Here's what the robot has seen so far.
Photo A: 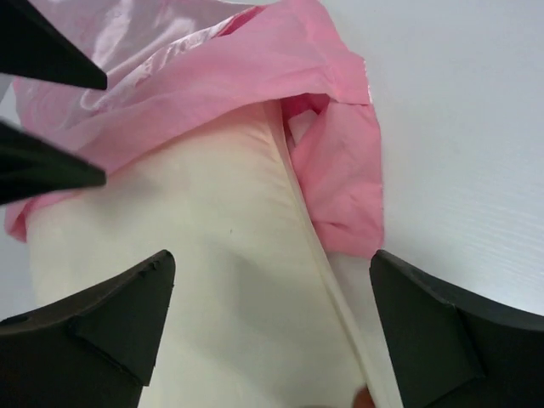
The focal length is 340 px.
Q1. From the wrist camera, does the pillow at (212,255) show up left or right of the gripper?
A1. Left

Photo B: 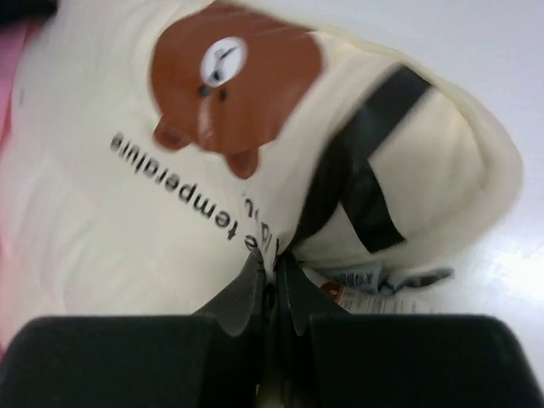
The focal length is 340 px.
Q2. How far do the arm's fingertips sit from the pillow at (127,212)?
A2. 16.0 cm

